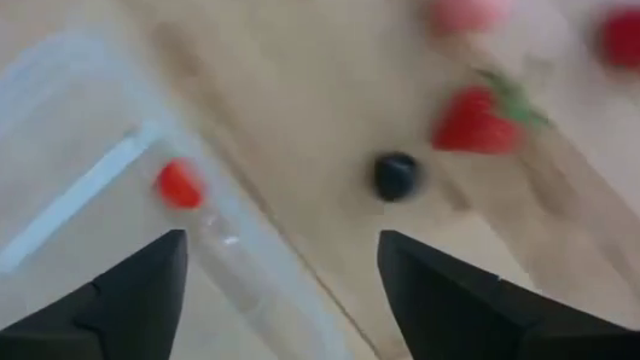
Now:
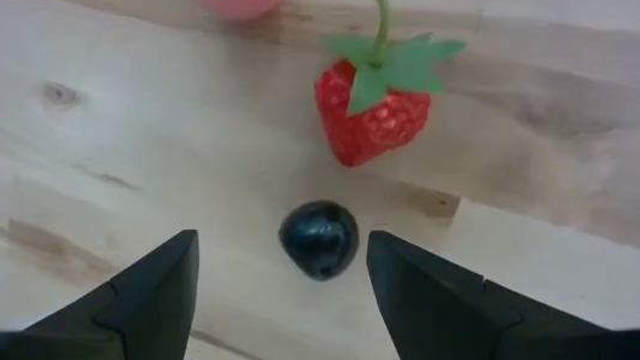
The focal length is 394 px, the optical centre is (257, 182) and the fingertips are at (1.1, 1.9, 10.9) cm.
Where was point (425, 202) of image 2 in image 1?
[455, 198]
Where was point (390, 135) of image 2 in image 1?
[491, 141]
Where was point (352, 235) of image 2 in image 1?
[415, 186]
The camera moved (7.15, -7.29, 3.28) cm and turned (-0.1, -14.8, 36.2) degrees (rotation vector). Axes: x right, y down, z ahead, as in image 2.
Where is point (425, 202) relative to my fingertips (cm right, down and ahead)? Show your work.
Match in image 1: (455, 198)
Lens distortion: small
Corrected for the turn = (455, 198) rotated by (0.1, 14.8, -36.2) degrees = (561, 23)
Parallax in y = 23 − 202 = -179 px
Pixels from centre = 23 − 182 = -159 px
Depth = (focal length × move down − pixels from centre × move ahead) ÷ parallax = (394 × (-7.29) − (-159) × 3.28) ÷ (-179) = (-2872.26 − (-521.52)) ÷ (-179) = -2350.74 ÷ (-179) = 13.1 cm
Right of the camera = (x − centre x) × depth ÷ focal length = (425 − 257) × 13.1 ÷ 394 = 5.6 cm
Down from the camera = (y − centre y) × depth ÷ focal length = (202 − 182) × 13.1 ÷ 394 = 0.7 cm
Offset = (right, down, depth) − fingertips = (5.6, 0.7, 13.1) − (1.1, 1.9, 10.9) = (4.5, -1.2, 2.2) cm
Between the fingers? no
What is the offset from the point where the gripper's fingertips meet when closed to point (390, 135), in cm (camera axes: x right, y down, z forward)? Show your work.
Match in image 1: (491, 141)
Lens distortion: small
Corrected for the turn = (491, 141) rotated by (0.1, 14.8, -36.2) degrees = (559, -59)
Parallax in y = -59 − 135 = -194 px
Pixels from centre = -59 − 182 = -241 px
Depth = (focal length × move down − pixels from centre × move ahead) ÷ parallax = (394 × (-7.29) − (-241) × 3.28) ÷ (-194) = (-2872.26 − (-790.48)) ÷ (-194) = -2081.78 ÷ (-194) = 10.7 cm
Right of the camera = (x − centre x) × depth ÷ focal length = (390 − 257) × 10.7 ÷ 394 = 3.6 cm
Down from the camera = (y − centre y) × depth ÷ focal length = (135 − 182) × 10.7 ÷ 394 = -1.3 cm
Offset = (right, down, depth) − fingertips = (3.6, -1.3, 10.7) − (1.1, 1.9, 10.9) = (2.5, -3.2, -0.2) cm
Between the fingers? no
